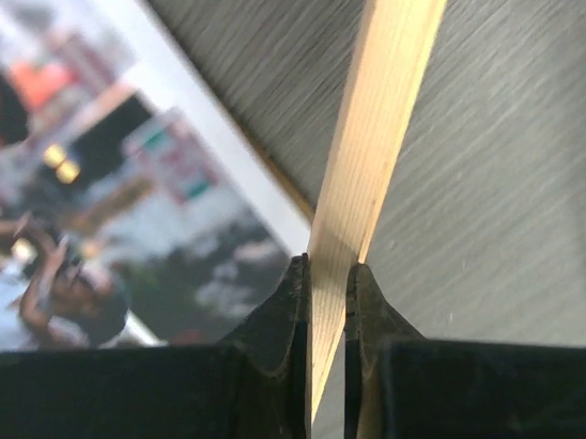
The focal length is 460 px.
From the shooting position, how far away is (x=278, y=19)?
0.171 meters

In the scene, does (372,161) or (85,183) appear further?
(85,183)

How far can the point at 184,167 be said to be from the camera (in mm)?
208

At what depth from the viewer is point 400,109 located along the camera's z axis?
12.8 centimetres

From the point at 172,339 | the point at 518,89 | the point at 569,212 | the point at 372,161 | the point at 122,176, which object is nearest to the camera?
the point at 372,161

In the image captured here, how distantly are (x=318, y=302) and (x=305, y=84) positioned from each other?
85 millimetres

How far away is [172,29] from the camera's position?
0.181 meters

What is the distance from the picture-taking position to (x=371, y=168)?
0.451 feet

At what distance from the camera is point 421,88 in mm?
173

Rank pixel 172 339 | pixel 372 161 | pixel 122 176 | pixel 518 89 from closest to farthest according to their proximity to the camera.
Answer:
pixel 372 161 → pixel 518 89 → pixel 122 176 → pixel 172 339

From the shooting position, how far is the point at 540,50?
0.159 meters

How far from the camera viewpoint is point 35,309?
27.5 cm

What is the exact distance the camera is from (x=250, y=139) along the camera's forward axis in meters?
0.198

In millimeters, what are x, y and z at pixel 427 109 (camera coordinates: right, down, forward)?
(53, -43, 177)

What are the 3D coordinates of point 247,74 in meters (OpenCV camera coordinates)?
(-0.018, -0.058, 0.184)

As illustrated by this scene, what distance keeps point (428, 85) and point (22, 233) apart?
0.211 metres

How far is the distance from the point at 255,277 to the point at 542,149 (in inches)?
5.64

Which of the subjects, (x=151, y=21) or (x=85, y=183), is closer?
(x=151, y=21)

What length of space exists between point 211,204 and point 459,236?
114 millimetres

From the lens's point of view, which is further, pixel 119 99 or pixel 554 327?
pixel 554 327

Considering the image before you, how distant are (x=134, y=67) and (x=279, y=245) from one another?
0.097 metres

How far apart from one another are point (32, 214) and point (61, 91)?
0.071 meters

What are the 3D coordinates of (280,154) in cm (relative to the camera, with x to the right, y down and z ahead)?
(-0.5, -2.8, 19.9)
